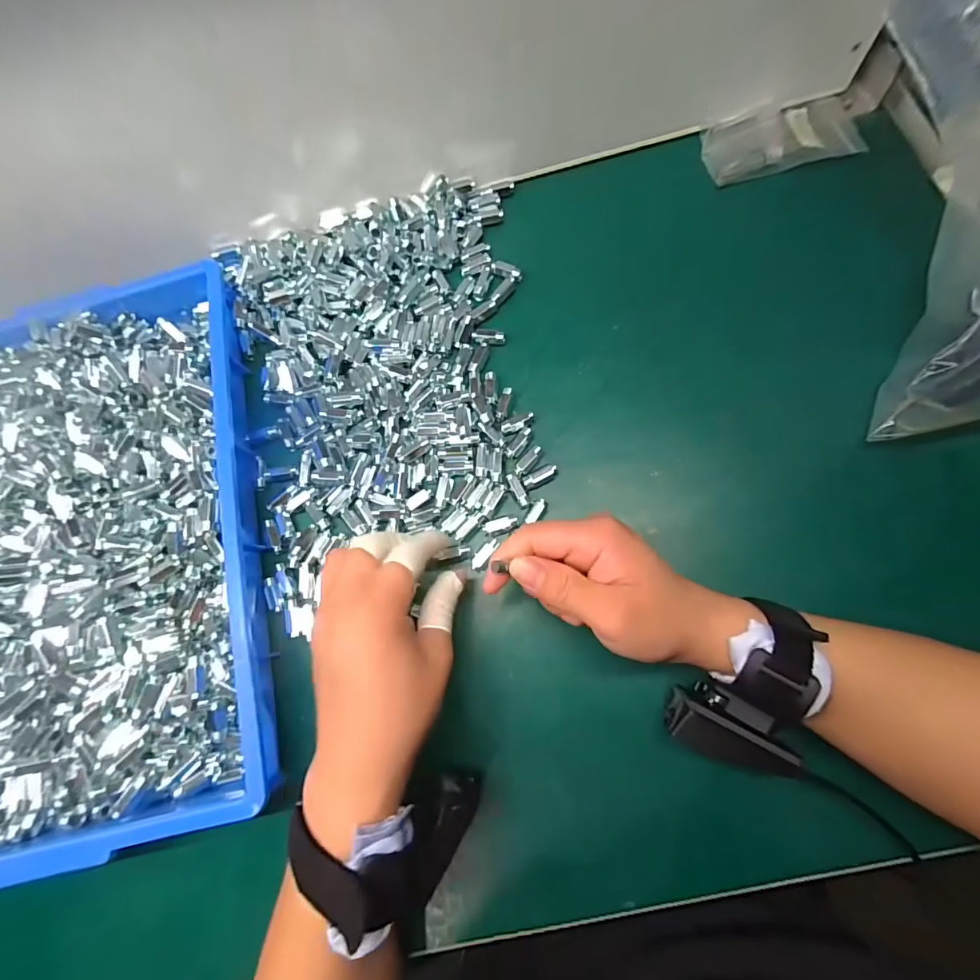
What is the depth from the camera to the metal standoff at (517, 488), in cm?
34.2
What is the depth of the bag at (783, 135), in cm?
39.7
